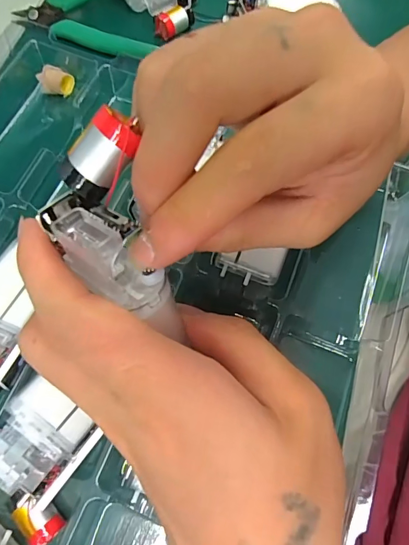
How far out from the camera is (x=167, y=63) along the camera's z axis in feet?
0.370

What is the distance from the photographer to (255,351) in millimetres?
137

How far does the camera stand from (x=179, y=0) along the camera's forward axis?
0.309 metres

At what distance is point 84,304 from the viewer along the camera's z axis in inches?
4.59

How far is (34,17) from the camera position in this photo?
1.015 ft

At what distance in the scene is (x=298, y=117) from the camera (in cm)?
10.9

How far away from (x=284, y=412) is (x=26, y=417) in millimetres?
121

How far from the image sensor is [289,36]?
111 mm

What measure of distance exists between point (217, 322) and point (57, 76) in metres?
0.233

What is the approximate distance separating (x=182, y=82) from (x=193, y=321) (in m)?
0.083

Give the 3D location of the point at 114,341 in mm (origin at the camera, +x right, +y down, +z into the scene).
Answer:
(-26, 20, 112)

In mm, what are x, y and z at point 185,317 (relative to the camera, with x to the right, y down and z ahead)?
(-8, 18, 153)

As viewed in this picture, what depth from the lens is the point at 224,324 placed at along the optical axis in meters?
0.145

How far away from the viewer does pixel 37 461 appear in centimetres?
17.2

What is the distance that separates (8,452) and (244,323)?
0.394 feet

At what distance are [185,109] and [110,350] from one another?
6.9 cm

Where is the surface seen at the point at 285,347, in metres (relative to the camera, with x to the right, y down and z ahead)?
(0.046, 0.044, 0.228)

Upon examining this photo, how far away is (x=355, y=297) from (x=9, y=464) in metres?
0.198
